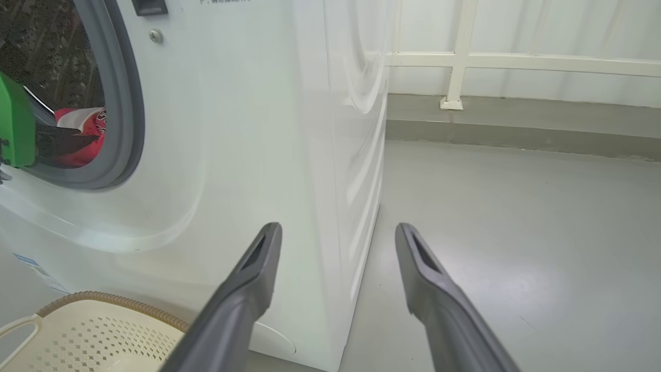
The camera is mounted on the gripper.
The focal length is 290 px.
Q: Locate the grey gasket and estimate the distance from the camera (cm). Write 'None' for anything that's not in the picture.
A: (125, 120), 23.3 cm
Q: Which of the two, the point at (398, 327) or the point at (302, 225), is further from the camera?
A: The point at (398, 327)
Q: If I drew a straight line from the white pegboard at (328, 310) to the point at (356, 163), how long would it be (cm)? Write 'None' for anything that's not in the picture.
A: None
